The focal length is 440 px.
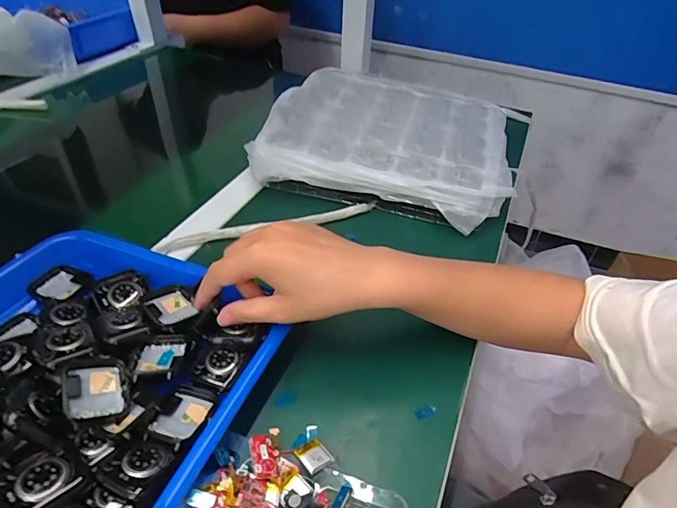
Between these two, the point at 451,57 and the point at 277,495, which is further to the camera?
the point at 451,57

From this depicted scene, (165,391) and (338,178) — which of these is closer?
(165,391)

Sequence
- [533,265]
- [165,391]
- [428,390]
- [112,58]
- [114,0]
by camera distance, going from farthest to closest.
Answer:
[114,0] → [112,58] → [533,265] → [428,390] → [165,391]

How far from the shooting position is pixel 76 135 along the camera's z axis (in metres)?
1.583

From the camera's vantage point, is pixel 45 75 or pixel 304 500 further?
pixel 45 75

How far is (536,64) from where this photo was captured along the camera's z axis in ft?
2.887

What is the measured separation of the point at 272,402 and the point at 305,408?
0.082ft

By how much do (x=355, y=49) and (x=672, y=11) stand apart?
1.572 ft

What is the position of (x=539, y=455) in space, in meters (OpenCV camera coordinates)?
(0.303, 0.303, 0.640)

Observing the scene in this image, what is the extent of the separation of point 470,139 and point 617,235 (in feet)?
2.817

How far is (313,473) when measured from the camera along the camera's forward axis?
0.283 meters

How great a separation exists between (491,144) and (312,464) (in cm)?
41.8

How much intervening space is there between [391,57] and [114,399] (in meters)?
1.022

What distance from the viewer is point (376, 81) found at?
627mm

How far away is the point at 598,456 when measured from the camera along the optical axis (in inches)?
24.94

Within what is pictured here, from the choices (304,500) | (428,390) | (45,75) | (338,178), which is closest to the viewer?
(304,500)

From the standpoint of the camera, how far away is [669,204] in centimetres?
104.0

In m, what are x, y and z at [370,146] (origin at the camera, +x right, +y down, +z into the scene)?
(0.039, -0.128, 0.521)

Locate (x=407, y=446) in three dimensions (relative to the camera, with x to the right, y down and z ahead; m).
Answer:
(0.051, 0.140, 0.316)

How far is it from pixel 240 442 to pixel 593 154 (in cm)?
105.4

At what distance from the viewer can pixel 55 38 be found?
0.728 m

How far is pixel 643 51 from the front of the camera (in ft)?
2.422

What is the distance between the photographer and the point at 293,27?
1183 millimetres
